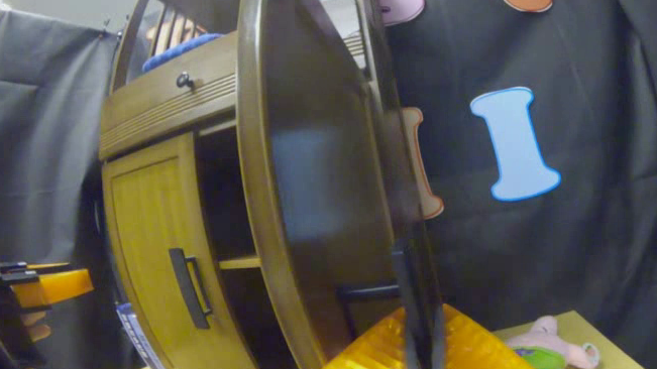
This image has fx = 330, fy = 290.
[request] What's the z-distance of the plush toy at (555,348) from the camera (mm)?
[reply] Approx. 351mm.
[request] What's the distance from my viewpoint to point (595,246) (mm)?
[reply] Approx. 570mm.
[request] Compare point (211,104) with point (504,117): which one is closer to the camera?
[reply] Point (211,104).
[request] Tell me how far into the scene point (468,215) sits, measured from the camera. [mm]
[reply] Approx. 683mm.
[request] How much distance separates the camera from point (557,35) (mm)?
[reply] Approx. 617mm.
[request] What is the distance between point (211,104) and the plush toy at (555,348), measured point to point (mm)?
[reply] Approx. 667mm.
